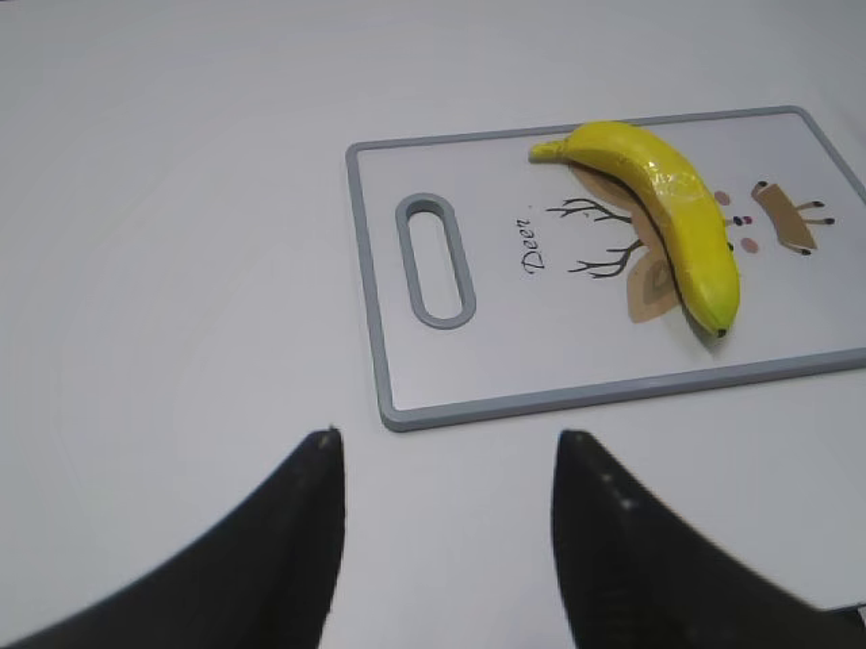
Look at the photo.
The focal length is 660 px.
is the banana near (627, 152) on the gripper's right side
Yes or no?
Yes.
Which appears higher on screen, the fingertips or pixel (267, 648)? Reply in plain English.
The fingertips are higher in the frame.
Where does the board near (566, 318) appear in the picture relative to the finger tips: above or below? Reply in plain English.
In the picture, the board near (566, 318) is above the finger tips.
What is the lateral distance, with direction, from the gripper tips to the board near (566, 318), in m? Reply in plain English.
To line the gripper up with the board near (566, 318), it needs to move 0.076 m right.
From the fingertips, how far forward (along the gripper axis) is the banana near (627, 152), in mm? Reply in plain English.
Looking down the gripper's axis, the fingertips are behind the banana near (627, 152) by 356 mm.
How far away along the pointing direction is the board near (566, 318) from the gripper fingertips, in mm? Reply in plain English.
The fingertips would draw even with the board near (566, 318) after a forward move of 277 mm.
